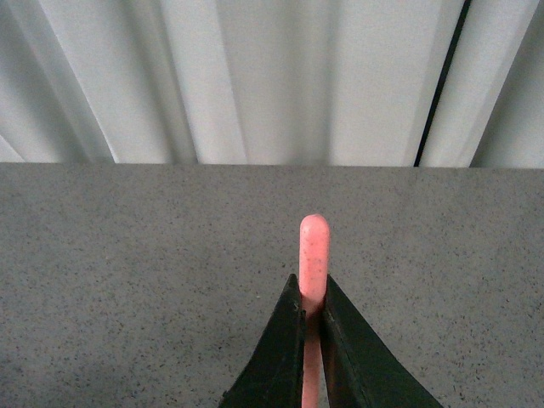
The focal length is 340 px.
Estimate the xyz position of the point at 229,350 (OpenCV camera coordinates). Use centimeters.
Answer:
(-3.6, 12.0, 28.5)

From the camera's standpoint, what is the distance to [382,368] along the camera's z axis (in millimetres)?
64

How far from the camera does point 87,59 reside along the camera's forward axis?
389 millimetres

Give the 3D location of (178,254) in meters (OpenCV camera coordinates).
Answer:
(-0.102, 0.051, 0.370)

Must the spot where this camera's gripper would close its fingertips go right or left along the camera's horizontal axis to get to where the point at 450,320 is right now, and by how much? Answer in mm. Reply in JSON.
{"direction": "right", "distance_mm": 148}

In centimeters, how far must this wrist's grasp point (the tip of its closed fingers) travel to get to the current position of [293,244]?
27.3

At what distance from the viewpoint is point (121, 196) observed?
17.90 inches

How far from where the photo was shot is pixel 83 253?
380 mm

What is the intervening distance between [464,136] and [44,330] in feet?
1.685

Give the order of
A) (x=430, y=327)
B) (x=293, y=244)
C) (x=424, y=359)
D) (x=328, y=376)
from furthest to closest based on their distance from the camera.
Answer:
(x=293, y=244) > (x=430, y=327) > (x=424, y=359) > (x=328, y=376)

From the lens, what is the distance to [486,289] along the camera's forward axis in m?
0.316

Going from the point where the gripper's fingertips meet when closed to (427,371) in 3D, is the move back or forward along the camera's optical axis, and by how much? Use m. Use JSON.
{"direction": "forward", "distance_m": 0.164}

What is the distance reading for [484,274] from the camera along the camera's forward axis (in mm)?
329

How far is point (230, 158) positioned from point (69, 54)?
22.8 centimetres

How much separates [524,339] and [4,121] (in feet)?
2.173

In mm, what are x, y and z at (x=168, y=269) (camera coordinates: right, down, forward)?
(-109, 65, 355)

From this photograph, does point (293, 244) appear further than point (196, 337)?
Yes

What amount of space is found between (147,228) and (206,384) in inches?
8.11

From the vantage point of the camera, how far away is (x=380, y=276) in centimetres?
33.4

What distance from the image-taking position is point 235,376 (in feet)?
0.881

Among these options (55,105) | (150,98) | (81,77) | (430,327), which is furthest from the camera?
(55,105)

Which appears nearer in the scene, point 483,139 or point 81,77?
point 81,77

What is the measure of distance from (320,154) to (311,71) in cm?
12.4

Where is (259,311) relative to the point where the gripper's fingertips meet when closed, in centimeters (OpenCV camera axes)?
(-1.9, 7.3, 21.1)

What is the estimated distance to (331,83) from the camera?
16.14 inches
